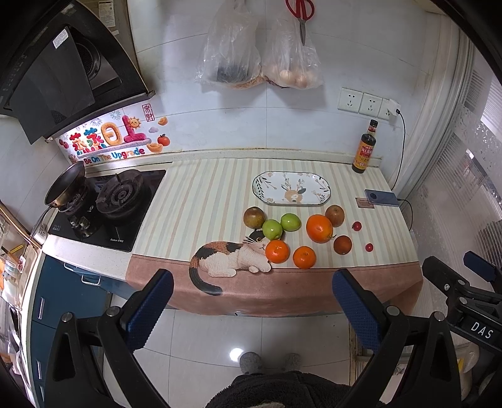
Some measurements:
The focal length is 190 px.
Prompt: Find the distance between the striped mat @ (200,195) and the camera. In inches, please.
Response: 26.7 in

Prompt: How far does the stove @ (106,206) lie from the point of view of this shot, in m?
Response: 0.625 m

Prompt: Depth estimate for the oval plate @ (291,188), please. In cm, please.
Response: 67.7 cm

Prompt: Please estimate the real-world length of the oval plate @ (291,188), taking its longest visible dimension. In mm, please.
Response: 282 mm

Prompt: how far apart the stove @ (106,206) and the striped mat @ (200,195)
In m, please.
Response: 0.419 m

